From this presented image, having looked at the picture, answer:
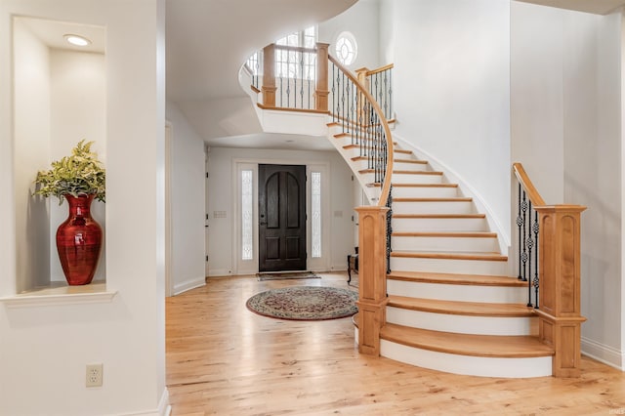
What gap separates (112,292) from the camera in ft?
6.14

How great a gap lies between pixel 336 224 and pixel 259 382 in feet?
15.5

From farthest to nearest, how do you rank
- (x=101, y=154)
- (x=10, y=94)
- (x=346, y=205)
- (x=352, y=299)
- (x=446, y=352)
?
(x=346, y=205)
(x=352, y=299)
(x=446, y=352)
(x=101, y=154)
(x=10, y=94)

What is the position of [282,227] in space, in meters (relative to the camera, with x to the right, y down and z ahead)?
(-0.56, 0.36, 6.75)

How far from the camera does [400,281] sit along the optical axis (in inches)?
130

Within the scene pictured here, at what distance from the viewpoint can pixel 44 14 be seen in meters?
1.82

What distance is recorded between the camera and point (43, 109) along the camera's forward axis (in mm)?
2082

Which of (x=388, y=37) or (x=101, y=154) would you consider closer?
(x=101, y=154)

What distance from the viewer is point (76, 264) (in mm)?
1951

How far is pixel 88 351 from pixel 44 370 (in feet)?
0.75

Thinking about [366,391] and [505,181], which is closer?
[366,391]

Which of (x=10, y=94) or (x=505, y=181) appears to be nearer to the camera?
(x=10, y=94)

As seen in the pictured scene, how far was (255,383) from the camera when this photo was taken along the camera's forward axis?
2453 mm

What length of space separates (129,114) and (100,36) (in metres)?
0.50

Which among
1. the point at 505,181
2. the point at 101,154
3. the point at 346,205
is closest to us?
the point at 101,154

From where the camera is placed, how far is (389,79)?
21.5 ft

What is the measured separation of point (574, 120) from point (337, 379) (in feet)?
9.10

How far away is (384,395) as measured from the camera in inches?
90.0

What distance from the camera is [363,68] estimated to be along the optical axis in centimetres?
662

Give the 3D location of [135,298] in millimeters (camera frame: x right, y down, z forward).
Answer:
(-941, 480, 1906)

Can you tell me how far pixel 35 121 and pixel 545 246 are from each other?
11.4 ft

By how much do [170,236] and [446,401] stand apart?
396 centimetres

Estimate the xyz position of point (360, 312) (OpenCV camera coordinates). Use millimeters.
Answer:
(398, 856, 2955)
